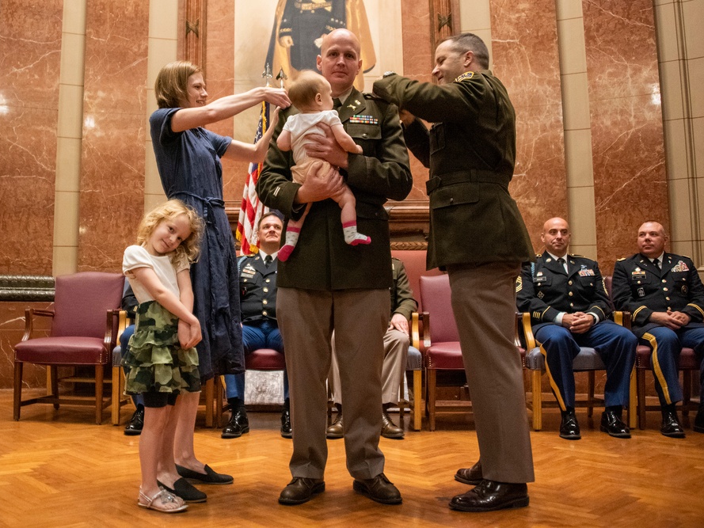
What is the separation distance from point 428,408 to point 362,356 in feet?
6.47

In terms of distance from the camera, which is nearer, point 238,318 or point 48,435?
point 238,318

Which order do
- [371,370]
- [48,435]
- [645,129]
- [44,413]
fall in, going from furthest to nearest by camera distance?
[645,129] → [44,413] → [48,435] → [371,370]

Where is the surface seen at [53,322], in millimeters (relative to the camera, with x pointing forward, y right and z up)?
(4684, -2149, -422)

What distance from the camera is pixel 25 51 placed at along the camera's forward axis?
569 cm

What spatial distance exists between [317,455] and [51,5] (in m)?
5.14

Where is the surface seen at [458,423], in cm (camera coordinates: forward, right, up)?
(436, 71, -105)

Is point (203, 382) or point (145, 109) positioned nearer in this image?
point (203, 382)

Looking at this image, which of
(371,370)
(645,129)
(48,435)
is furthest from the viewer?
(645,129)

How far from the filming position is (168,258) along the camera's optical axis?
2.42m

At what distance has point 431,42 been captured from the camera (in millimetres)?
5828

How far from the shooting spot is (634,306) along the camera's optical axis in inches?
176

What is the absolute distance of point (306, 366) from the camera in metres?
2.39

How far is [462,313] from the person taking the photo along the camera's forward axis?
2419 mm

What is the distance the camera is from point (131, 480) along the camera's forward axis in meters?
2.69

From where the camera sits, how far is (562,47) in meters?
5.78

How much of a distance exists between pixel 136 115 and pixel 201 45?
0.85 meters

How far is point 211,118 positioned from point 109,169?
141 inches

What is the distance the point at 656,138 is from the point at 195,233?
4.46 metres

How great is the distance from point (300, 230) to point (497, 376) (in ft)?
2.92

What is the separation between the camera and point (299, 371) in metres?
2.39

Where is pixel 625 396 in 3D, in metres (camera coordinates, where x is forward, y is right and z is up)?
(4.00, 1.65, -0.80)

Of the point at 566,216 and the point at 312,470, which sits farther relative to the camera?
the point at 566,216
